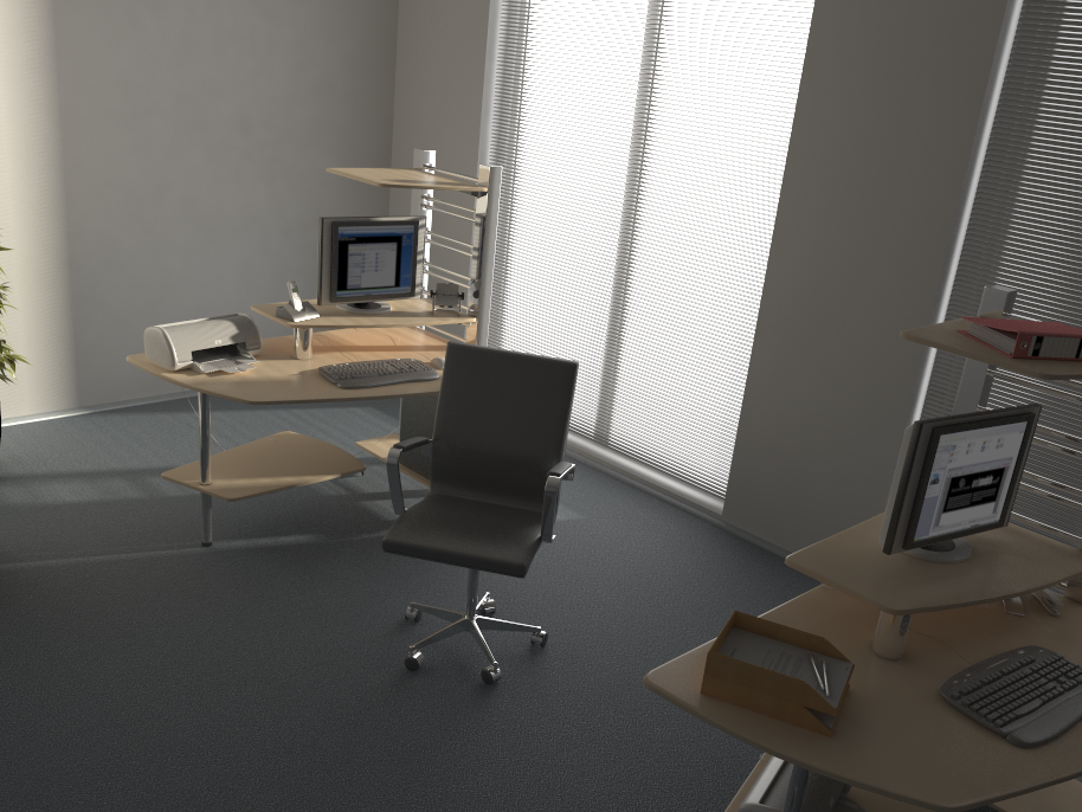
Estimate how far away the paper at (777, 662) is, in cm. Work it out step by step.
Endpoints: (729, 632), (845, 686)
Physical size ≈ 30.0 cm
Size in the image = sqrt((845 - 729)^2 + (686 - 632)^2) = 128 px
Focal length ≈ 1050 px
Distance from the camera = focal length * physical size / size in the image = 1050 * 30.0 / 128 = 246.1 cm
